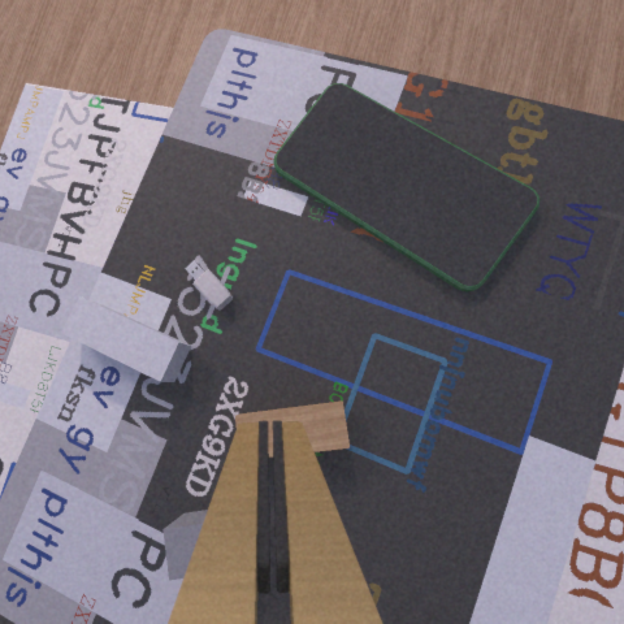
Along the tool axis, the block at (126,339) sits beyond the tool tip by 16.9 centimeters.
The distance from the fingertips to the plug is 20.0 centimeters.
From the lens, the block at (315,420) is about 25.1 centimeters away.
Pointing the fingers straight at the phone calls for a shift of 8.9 centimeters right and 1.1 centimeters up.
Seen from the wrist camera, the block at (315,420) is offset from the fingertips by 2.7 centimeters right.
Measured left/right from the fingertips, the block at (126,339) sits 8.6 centimeters left.
